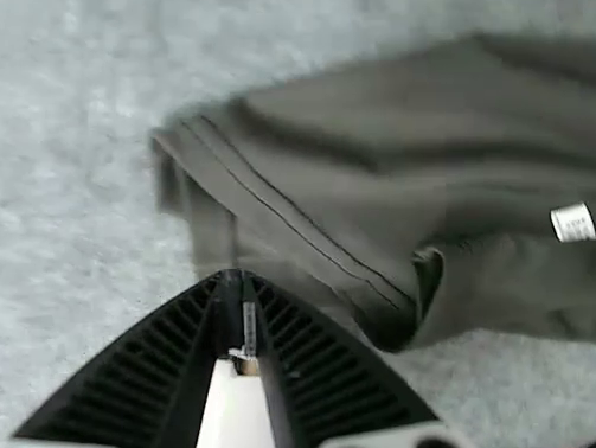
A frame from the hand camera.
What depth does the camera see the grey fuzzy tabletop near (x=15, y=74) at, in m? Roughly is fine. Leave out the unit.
0.19
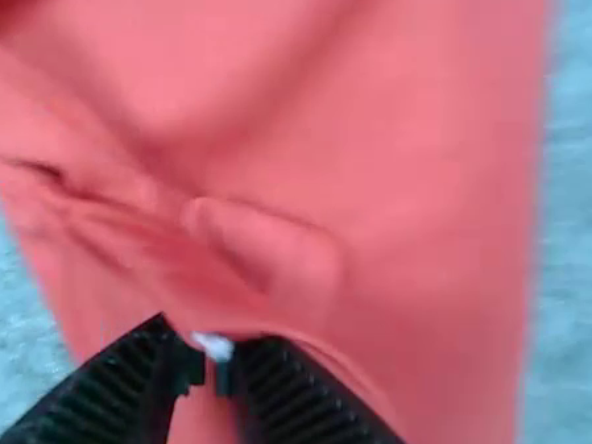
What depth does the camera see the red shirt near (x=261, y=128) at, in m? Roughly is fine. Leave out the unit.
0.13
